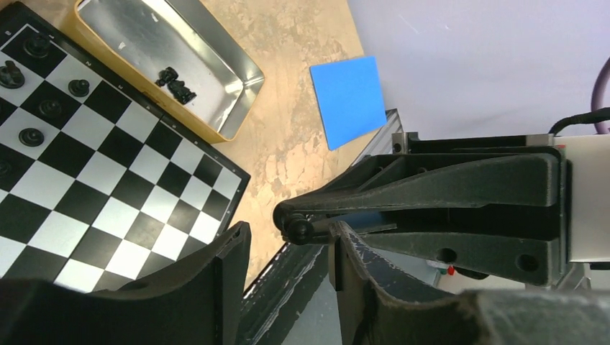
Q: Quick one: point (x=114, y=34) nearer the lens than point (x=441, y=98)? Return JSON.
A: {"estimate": true}
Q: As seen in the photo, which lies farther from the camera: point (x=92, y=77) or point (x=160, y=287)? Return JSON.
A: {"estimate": "point (x=92, y=77)"}
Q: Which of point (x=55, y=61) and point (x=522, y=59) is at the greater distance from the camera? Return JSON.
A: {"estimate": "point (x=522, y=59)"}
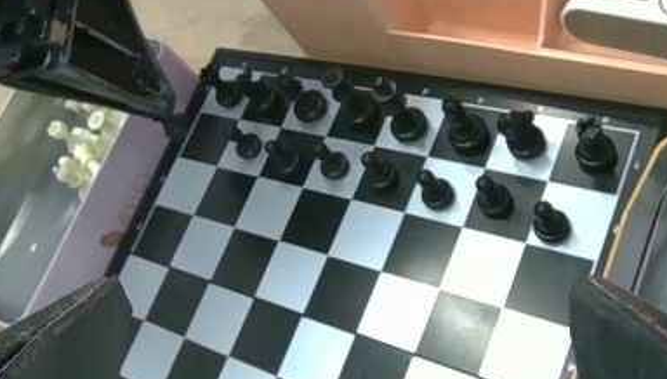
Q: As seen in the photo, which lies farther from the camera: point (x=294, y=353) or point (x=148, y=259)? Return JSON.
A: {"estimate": "point (x=148, y=259)"}
